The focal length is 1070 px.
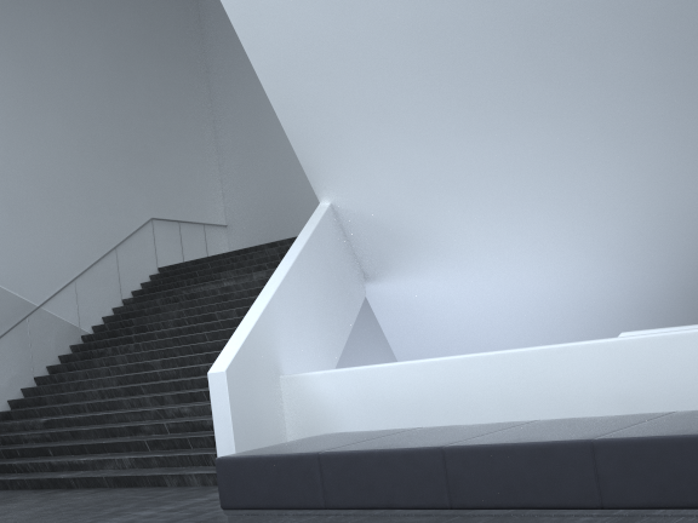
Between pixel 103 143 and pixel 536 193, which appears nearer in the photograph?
pixel 536 193

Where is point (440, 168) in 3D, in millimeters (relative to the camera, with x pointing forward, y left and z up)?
(15397, -1298, 1325)

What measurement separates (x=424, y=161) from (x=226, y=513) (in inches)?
299

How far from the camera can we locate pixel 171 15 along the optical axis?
2553cm

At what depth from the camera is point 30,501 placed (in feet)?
41.9

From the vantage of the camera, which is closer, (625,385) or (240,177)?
(625,385)

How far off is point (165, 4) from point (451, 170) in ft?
41.3

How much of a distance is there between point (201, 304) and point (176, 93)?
7.62 m

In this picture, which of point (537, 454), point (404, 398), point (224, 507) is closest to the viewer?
point (537, 454)

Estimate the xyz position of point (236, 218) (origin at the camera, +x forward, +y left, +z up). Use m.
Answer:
(26.26, 2.76, 1.06)

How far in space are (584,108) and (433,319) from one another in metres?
7.21

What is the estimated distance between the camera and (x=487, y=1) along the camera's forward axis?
12193 mm

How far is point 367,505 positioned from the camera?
8110 millimetres

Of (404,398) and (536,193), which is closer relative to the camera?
(404,398)

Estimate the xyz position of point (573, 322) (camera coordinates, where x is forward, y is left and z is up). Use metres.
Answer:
(17.30, -3.54, -0.96)

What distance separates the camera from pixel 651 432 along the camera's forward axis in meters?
6.97

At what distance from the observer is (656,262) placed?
14.9 metres

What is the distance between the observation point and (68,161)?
68.4 feet

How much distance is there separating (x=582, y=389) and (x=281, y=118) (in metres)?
6.96

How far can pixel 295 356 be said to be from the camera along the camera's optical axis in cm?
1453

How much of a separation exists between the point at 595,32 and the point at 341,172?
5716mm

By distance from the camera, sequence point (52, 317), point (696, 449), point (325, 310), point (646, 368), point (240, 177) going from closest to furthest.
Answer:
point (696, 449) → point (646, 368) → point (325, 310) → point (52, 317) → point (240, 177)

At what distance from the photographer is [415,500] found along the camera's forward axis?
7.85 metres
